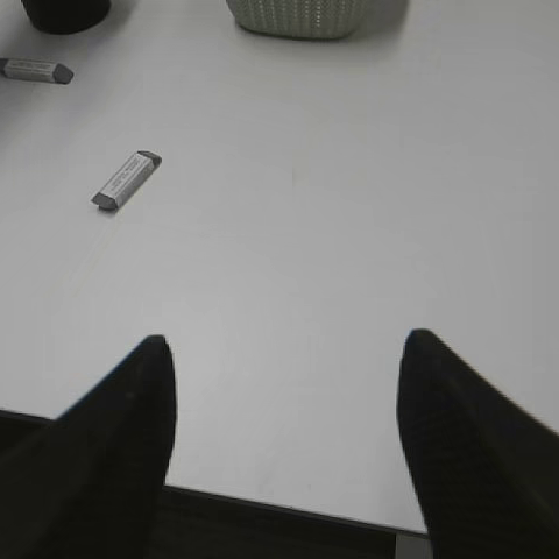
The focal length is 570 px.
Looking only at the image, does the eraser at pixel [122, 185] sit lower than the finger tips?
no

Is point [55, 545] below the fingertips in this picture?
yes

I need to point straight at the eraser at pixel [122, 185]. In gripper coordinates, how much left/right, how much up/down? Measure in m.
0.117 to the left, then 0.053 down

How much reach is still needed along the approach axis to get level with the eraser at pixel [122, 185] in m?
0.310

